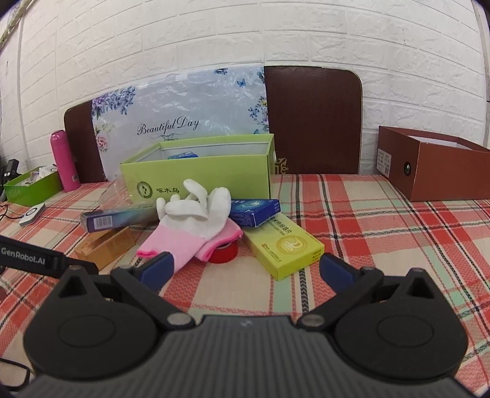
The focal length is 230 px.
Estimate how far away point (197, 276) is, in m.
0.245
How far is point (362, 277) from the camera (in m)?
0.078
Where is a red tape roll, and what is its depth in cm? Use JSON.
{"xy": [225, 253], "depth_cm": 26.3}
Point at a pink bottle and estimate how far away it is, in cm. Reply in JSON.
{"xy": [60, 145], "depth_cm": 50.8}
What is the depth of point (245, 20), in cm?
39.9
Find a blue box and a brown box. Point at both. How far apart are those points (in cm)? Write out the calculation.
Blue box: pixel (247, 212), depth ≈ 27.7 cm
Brown box: pixel (429, 166), depth ≈ 29.6 cm
Gap in the image plane ≈ 32.3 cm
Depth gap = 29.6 - 27.7 = 1.9 cm
Distance = sqrt(gap in the image plane^2 + depth gap^2) = sqrt(32.3^2 + 1.9^2) = 32.4 cm
